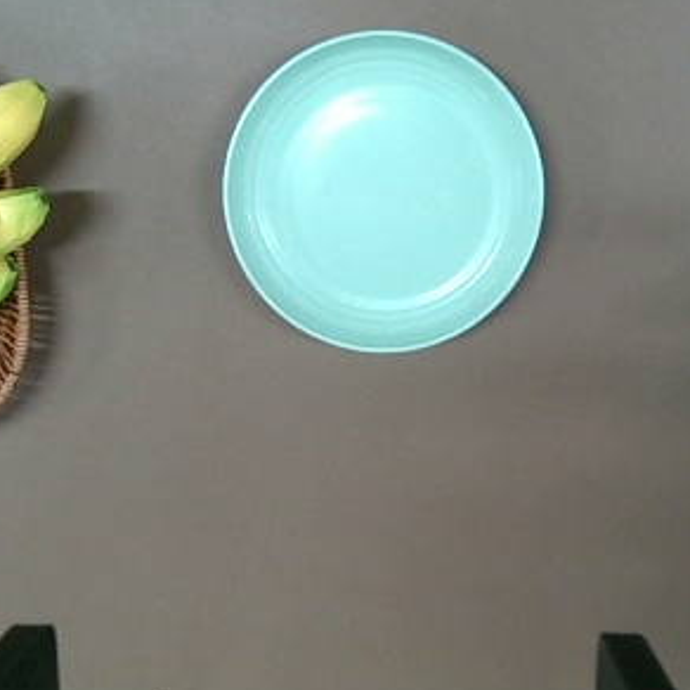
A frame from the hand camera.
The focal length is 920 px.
How far away does the plate located at x=386, y=185 sit from the point where this was shot?
A: 0.851 m
B: 0.587 m
=> B
how wide the plate located at x=386, y=185 is?
A: 0.577 m
B: 0.198 m
C: 0.404 m
D: 0.283 m
=> B
